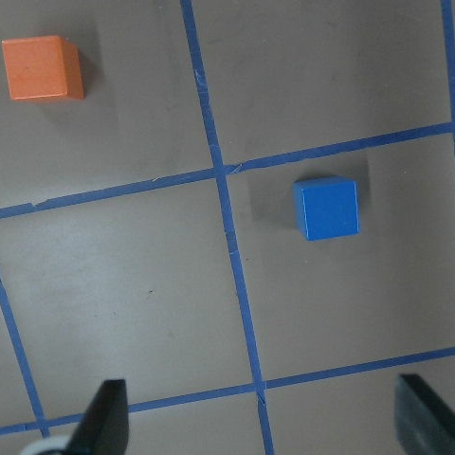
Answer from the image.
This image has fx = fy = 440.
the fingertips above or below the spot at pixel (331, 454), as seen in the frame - above
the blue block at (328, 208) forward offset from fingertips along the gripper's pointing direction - 0.235 meters
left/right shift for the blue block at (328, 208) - right 0.078 meters
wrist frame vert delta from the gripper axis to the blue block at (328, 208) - up 0.049 meters
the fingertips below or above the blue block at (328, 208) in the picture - below
